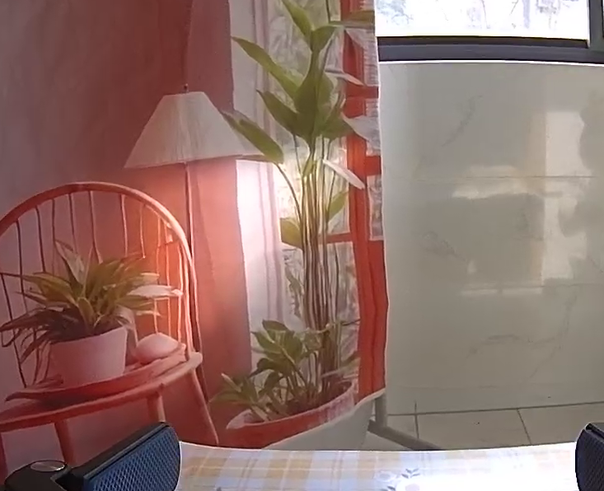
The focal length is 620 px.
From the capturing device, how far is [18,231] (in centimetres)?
88.2

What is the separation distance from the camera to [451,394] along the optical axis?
168.0 centimetres

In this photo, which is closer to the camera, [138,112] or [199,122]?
[138,112]

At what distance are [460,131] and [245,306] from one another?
28.68 inches

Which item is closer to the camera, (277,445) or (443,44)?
(277,445)

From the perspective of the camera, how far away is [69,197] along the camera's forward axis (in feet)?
3.05

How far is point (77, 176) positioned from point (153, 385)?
1.278ft

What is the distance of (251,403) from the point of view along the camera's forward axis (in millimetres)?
1224

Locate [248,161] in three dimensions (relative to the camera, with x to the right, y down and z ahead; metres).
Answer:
(-0.101, -0.155, 1.138)

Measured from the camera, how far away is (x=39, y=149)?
0.89 meters

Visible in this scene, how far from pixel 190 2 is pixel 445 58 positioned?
2.467 feet

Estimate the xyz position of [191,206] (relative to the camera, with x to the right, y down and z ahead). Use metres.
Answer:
(-0.195, -0.069, 1.074)

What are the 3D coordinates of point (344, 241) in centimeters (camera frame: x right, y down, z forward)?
(8.9, -0.8, 132.0)

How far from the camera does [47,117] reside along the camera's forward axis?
34.88 inches

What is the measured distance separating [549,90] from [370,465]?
1.16 meters

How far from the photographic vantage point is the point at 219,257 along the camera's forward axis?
113.0 cm

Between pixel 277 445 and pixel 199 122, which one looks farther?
pixel 277 445

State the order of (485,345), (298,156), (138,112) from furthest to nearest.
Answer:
(485,345), (298,156), (138,112)

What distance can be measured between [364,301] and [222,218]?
42.4 cm

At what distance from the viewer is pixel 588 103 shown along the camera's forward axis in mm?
1456

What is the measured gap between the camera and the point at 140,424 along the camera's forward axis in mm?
1049

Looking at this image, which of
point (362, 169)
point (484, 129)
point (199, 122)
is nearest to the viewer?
point (199, 122)

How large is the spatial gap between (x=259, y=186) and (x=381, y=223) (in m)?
0.35
